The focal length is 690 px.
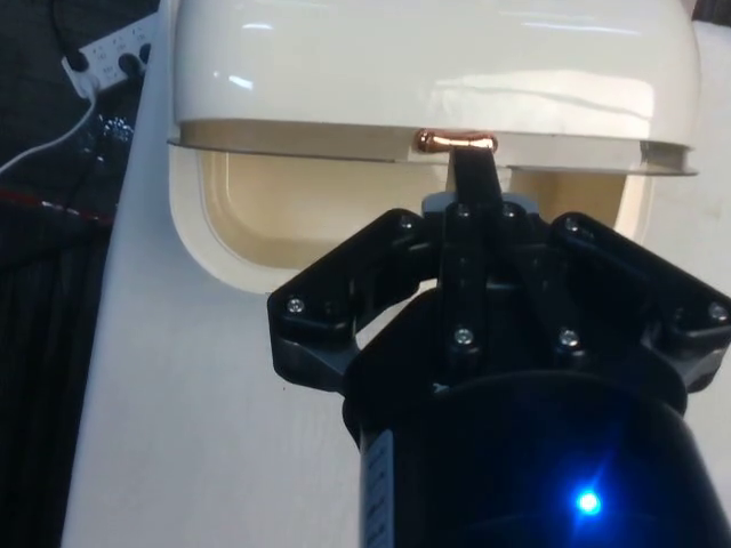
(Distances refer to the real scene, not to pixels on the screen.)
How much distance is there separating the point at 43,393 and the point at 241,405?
31.02 inches

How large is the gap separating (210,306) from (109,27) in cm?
93.9

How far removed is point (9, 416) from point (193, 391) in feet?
2.686

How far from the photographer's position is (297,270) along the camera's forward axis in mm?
514

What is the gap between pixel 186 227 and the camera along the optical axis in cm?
49.6

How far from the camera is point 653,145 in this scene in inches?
15.16

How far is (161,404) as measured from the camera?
2.192 feet

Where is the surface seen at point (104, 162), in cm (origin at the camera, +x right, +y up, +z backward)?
(-52.5, 24.7, -139.6)

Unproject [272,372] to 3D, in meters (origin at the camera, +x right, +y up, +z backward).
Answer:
(-0.092, -0.084, -0.670)

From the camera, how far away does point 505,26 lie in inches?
14.43

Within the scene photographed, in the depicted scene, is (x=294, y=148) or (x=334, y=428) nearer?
(x=294, y=148)

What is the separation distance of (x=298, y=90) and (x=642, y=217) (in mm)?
284

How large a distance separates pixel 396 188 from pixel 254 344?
0.656 feet

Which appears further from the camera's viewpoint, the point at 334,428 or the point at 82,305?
the point at 82,305

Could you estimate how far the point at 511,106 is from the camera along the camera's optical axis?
365 mm

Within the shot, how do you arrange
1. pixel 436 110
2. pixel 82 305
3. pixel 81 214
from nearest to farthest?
1. pixel 436 110
2. pixel 82 305
3. pixel 81 214

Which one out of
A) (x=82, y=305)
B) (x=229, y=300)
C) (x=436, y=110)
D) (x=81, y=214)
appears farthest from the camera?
(x=81, y=214)

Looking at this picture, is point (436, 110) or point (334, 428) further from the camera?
point (334, 428)

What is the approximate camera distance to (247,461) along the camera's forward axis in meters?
0.685

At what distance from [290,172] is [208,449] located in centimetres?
28.0

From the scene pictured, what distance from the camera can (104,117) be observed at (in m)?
1.378

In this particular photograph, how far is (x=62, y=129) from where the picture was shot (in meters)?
1.383

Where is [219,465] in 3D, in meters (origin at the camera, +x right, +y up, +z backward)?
(-0.145, -0.176, -0.683)
